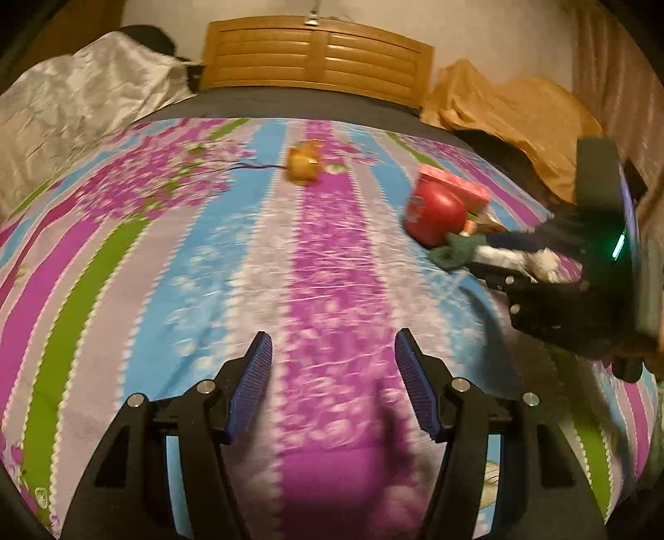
Give the depth of the pink box located at [461, 187] relative to the camera. Answer in m.
Answer:
0.365
How far back from the lens is the wooden headboard located at [320, 58], in m?
Answer:
1.143
The dark green cloth roll located at [455, 254] is how far from the gold wrapper located at [305, 166], in m?
Answer:
0.223
how far apart the striped floral bedspread located at [208, 270] and pixel [236, 121]
Answer in m.
Answer:
0.596
Say the depth of the dark green cloth roll located at [455, 254]. Answer in m.
Answer:
0.231
